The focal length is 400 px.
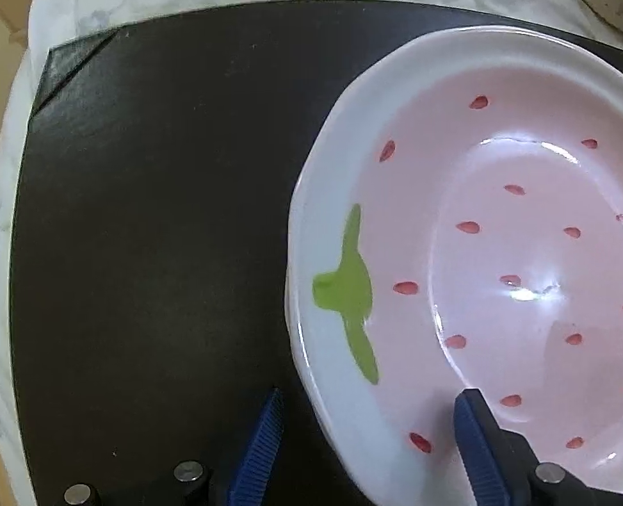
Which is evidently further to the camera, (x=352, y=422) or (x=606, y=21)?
(x=606, y=21)

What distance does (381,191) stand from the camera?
12.0 cm

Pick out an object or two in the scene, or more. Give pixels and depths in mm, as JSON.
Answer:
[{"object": "black mat", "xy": [159, 244], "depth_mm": 149}]

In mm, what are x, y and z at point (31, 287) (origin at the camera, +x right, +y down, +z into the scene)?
(-128, 11, 146)

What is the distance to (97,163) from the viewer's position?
157 millimetres

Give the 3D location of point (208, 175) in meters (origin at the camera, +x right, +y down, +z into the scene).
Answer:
(-0.042, -0.032, 0.155)

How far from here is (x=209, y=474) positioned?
2.84 inches

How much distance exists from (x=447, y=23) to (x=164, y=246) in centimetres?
17.6

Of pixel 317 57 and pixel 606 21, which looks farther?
pixel 606 21

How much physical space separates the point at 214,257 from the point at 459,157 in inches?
3.86

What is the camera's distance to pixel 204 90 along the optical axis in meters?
0.164

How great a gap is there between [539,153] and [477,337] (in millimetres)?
81

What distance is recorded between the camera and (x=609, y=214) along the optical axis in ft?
0.441

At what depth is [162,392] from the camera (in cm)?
13.8

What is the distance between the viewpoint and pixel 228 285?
0.480ft

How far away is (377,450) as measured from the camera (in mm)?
95

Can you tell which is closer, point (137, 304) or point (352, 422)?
point (352, 422)

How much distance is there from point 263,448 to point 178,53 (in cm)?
17.5
